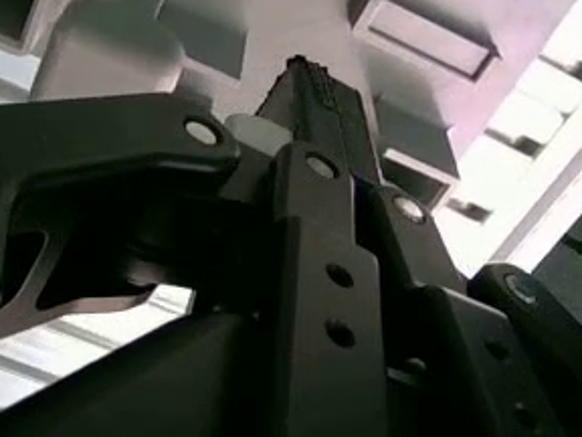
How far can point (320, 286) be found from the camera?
0.305 ft

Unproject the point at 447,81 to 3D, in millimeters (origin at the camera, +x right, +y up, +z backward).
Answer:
(63, 56, -326)

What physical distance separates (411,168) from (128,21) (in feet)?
0.606

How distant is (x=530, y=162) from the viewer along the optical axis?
0.357 m

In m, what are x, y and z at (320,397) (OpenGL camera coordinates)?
(0.003, -0.017, -0.077)

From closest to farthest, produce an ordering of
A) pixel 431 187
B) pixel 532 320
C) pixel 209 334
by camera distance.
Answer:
pixel 209 334
pixel 532 320
pixel 431 187

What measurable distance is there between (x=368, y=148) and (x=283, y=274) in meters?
0.061

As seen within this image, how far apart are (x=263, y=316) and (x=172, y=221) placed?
0.029 metres

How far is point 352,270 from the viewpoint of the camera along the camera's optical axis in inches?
3.92

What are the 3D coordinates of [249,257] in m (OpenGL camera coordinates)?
(-0.006, -0.005, -0.113)

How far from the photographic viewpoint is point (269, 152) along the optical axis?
0.444 feet

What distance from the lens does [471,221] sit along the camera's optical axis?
0.376 meters

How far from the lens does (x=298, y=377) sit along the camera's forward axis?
0.256 feet

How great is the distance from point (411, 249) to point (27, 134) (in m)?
0.057

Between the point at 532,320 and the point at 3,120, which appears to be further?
the point at 532,320

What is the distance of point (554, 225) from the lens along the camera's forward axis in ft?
1.234

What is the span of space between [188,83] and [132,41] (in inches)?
6.09

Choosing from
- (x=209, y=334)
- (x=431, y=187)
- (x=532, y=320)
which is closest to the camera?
(x=209, y=334)

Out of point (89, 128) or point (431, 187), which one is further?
point (431, 187)

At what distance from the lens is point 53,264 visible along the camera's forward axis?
4.24 inches

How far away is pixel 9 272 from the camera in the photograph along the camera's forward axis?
0.098 metres
